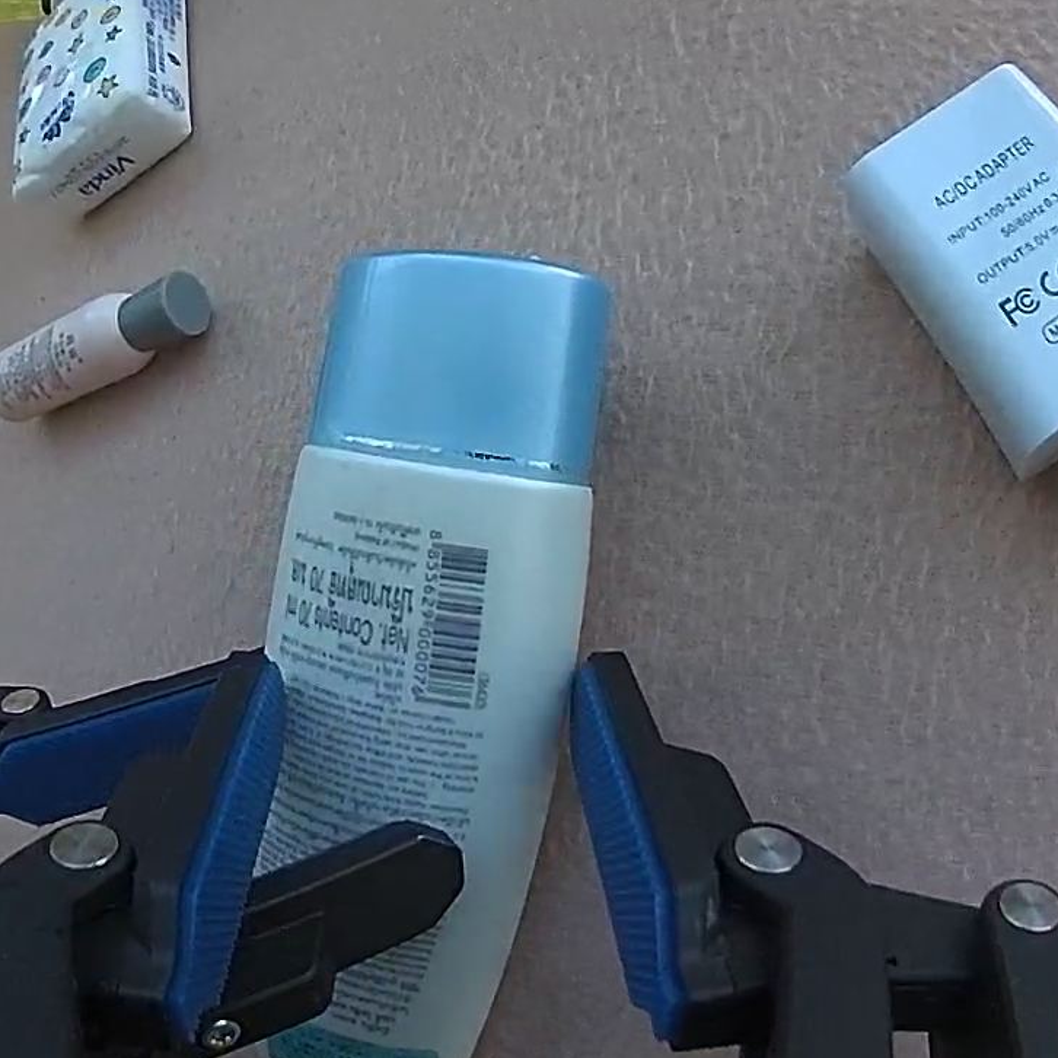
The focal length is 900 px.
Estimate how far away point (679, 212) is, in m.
0.145
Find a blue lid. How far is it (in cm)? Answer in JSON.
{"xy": [455, 357], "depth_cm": 11.5}
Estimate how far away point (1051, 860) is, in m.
0.090
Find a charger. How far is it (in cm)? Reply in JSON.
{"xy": [1054, 292], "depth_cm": 8.9}
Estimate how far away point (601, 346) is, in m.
0.123
